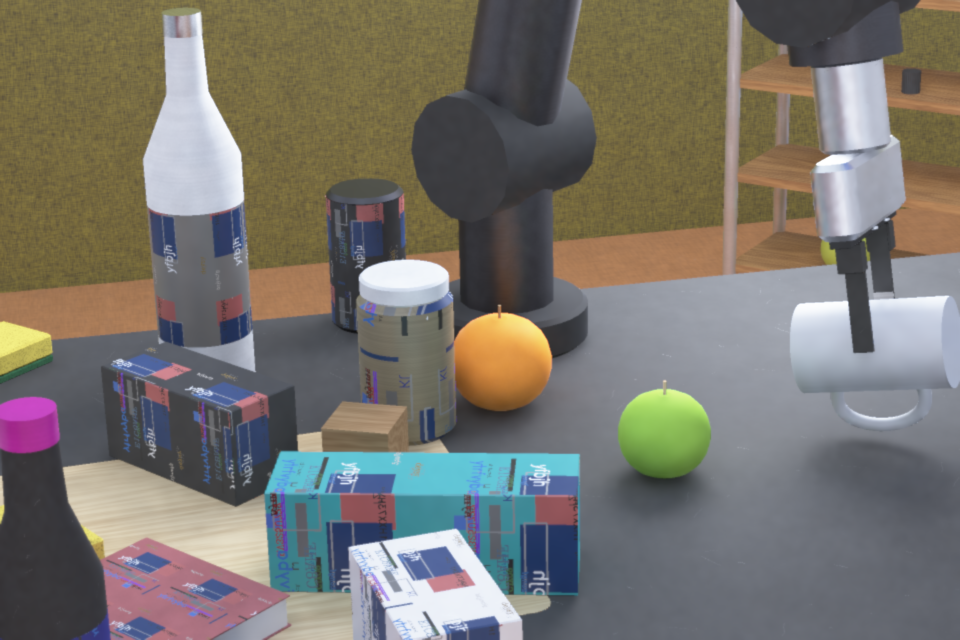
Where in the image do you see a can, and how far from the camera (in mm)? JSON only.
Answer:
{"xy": [361, 238], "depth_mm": 1682}

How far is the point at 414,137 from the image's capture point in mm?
1632

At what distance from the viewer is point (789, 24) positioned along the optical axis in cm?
138.5

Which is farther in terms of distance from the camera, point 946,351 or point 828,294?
point 828,294

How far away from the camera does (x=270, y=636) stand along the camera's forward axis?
1235mm

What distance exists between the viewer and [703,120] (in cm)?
413.8

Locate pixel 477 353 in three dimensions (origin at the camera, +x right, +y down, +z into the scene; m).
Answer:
(-0.002, 0.025, 1.520)

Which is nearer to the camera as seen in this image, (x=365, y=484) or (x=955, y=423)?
(x=365, y=484)

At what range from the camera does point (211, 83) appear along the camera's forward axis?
3.885 meters

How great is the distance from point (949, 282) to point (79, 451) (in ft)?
2.613

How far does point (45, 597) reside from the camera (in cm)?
99.7

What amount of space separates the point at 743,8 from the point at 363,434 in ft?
1.315

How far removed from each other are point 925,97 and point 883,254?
143.9cm

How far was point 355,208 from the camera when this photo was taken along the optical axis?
1.673 meters

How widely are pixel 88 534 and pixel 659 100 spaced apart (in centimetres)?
293.3

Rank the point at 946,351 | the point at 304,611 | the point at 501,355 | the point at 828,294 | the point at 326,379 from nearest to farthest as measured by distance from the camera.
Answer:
the point at 304,611
the point at 946,351
the point at 501,355
the point at 326,379
the point at 828,294

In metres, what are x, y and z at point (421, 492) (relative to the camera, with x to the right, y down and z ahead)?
(-0.037, 0.109, 1.260)

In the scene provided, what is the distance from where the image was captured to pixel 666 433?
4.599ft
